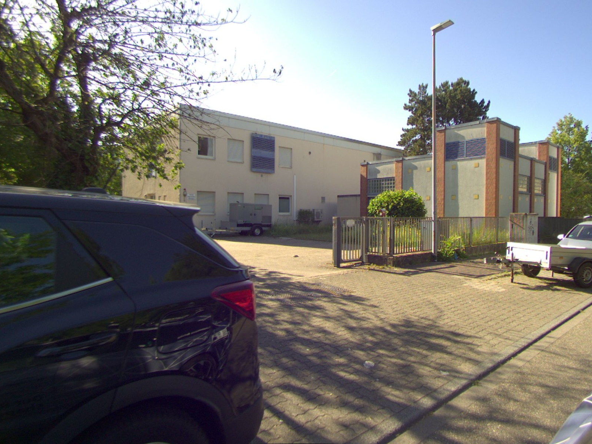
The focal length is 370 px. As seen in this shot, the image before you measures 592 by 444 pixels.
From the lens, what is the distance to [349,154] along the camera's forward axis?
33585 millimetres

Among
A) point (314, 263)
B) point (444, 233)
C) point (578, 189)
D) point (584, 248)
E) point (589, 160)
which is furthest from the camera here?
point (589, 160)

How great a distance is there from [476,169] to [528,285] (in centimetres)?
1276

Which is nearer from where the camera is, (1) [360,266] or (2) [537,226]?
(1) [360,266]

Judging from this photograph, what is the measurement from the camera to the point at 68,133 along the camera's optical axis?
882 centimetres

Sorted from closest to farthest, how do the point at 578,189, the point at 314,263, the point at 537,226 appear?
the point at 314,263
the point at 537,226
the point at 578,189

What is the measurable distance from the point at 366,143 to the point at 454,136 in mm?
14772

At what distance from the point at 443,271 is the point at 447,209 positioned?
40.0ft

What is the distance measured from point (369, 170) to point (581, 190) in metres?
18.8

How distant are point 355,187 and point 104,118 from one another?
28.7m

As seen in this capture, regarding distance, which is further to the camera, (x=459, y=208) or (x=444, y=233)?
(x=459, y=208)

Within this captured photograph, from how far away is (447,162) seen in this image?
20.3 m

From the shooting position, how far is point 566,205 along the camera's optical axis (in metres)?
29.0

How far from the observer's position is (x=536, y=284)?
8031mm

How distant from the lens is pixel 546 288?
7682 mm

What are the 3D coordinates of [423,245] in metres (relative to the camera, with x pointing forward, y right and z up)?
(13.77, 4.80, -0.86)

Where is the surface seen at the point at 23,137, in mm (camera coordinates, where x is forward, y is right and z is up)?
(8508, -6251, 1862)

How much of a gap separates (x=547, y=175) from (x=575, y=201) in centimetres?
1402

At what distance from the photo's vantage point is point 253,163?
2666cm

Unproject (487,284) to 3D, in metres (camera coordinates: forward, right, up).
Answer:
(7.83, 4.10, -1.29)

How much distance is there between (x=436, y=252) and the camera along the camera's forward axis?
11.3 m

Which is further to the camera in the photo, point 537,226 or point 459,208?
point 459,208

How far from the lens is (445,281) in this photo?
315 inches
